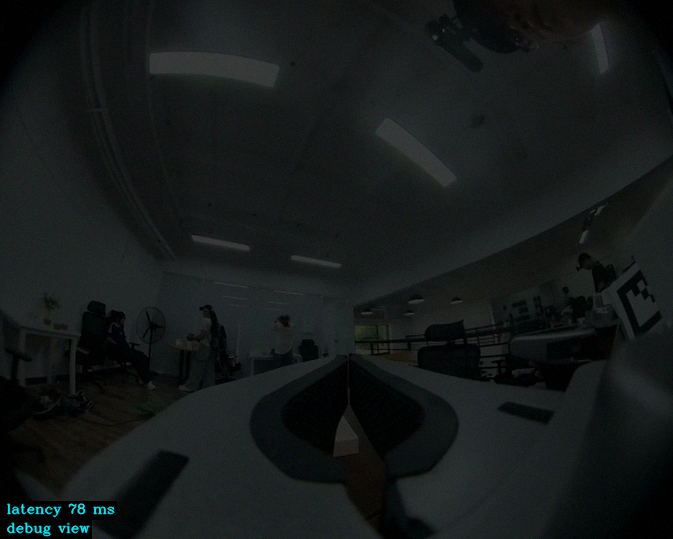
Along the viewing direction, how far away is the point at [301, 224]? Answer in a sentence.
The estimated depth of the point at [301, 224] from the camera is 13.7ft.
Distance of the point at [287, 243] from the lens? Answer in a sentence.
The picture puts the point at [287, 243] at a depth of 15.7ft.
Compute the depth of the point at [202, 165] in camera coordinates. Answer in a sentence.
In this image, the depth of the point at [202, 165] is roughly 8.0ft.
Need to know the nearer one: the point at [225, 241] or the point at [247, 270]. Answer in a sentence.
Of the point at [225, 241] and the point at [247, 270], the one in front from the camera's view is the point at [225, 241].
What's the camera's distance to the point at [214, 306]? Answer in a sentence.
Seen from the camera, the point at [214, 306] lies at a depth of 12.1ft.
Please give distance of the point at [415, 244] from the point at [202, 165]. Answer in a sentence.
The distance of the point at [415, 244] from the point at [202, 165] is about 15.5ft.
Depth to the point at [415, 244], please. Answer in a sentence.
The point at [415, 244] sits 12.0ft from the camera.
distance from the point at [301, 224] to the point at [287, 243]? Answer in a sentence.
A string stretched from the point at [301, 224] to the point at [287, 243] would measure 2.9ft.
